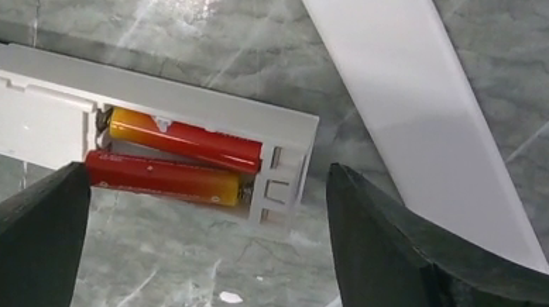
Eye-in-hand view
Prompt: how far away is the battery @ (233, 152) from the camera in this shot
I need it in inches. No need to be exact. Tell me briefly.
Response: About 6 inches.

